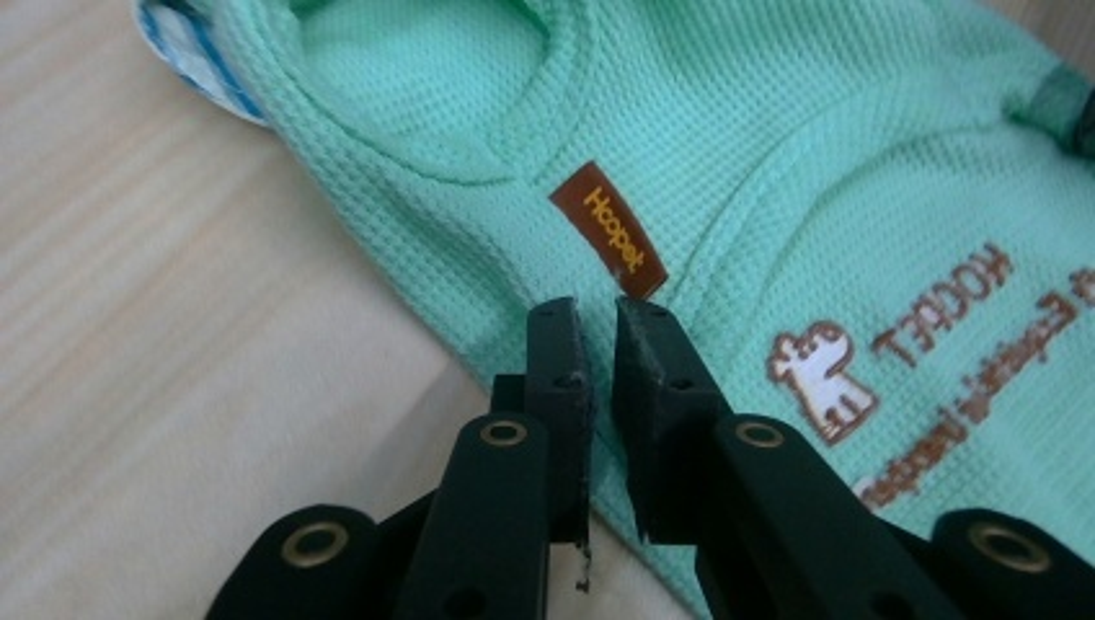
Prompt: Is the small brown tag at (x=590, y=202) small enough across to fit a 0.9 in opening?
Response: yes

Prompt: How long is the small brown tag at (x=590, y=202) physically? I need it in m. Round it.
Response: My estimate is 0.03 m.

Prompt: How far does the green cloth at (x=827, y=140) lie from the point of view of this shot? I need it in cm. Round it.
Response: 12 cm or so.

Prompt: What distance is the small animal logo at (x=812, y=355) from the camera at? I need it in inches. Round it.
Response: It's about 4 in away.

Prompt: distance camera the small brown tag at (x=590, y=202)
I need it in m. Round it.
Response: Somewhere near 0.11 m.

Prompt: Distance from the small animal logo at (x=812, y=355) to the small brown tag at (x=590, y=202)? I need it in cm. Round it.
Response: It comes to 5 cm.

